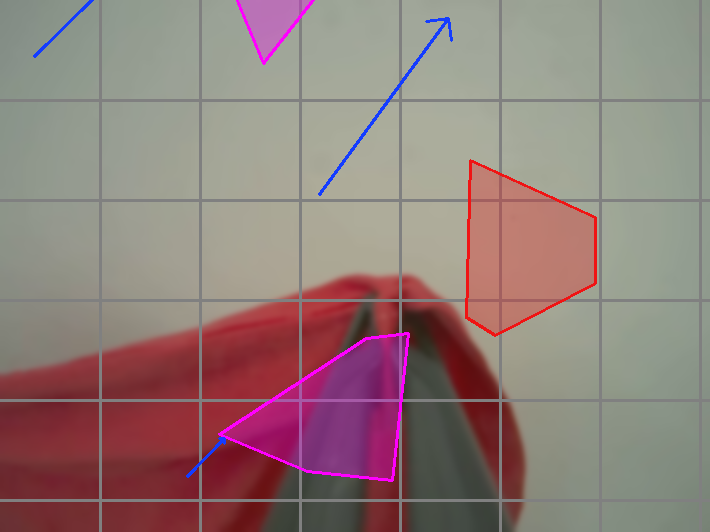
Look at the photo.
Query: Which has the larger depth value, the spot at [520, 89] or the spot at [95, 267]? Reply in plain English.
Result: The spot at [95, 267] is the more distant one.
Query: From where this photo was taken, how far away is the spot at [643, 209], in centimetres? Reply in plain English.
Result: Maybe 28.6 centimetres.
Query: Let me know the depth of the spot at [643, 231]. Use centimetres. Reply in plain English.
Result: The camera is 29.0 centimetres from the spot at [643, 231].
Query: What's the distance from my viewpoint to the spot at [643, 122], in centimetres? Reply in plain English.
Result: 27.4 centimetres from the camera.
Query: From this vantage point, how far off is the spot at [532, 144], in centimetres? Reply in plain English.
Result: 30.8 centimetres.
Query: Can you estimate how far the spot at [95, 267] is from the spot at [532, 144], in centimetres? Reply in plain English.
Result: Somewhere around 53.2 centimetres.
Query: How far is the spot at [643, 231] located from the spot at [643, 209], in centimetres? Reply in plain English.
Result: Approximately 1.9 centimetres.
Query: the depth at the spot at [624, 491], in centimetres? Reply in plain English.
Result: Somewhere near 33.8 centimetres.
